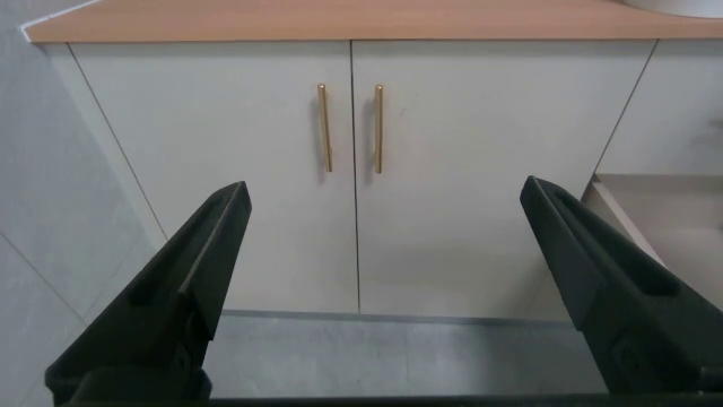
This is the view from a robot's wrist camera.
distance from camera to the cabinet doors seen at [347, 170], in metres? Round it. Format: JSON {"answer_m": 0.63}
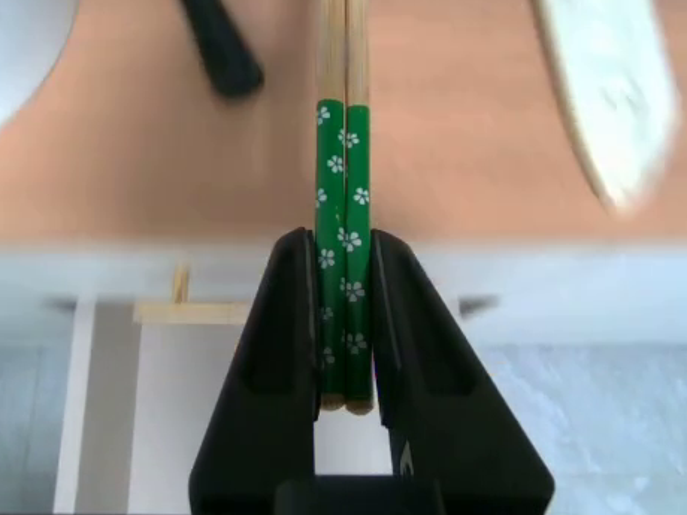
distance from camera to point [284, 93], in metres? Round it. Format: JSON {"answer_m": 0.21}
